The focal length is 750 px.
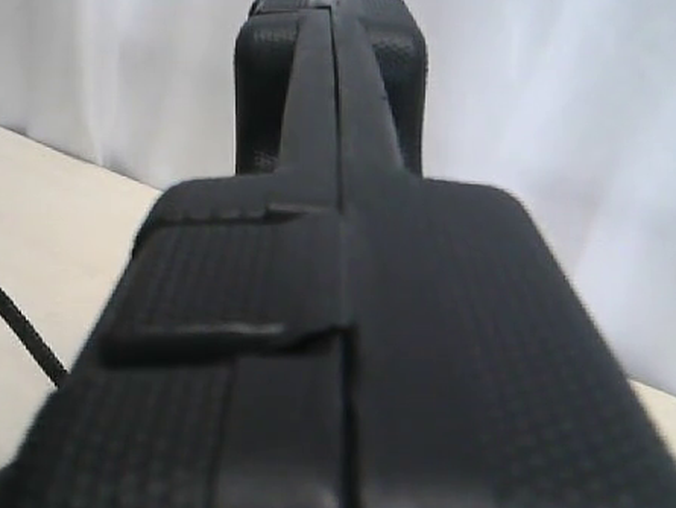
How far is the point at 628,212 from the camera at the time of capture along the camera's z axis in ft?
1.608

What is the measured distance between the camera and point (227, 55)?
555mm

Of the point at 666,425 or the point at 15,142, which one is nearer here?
the point at 666,425

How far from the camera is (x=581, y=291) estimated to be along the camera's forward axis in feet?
1.713

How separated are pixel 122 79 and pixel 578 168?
0.355 meters

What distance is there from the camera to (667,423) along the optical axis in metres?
0.475

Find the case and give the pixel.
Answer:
[345, 303]

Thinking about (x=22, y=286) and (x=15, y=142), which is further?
(x=15, y=142)

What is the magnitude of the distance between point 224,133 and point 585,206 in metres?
0.272

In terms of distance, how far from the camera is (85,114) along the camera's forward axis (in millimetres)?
626

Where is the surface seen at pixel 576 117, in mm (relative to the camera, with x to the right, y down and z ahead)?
(150, -86, 481)

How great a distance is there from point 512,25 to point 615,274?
17.7 cm

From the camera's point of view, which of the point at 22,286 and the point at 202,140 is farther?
the point at 202,140

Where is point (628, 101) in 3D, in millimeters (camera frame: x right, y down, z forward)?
(177, -93, 467)

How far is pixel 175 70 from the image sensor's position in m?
0.577

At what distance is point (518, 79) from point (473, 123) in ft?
0.133

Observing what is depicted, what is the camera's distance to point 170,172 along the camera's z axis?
0.616 metres

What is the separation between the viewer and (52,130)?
25.46 inches
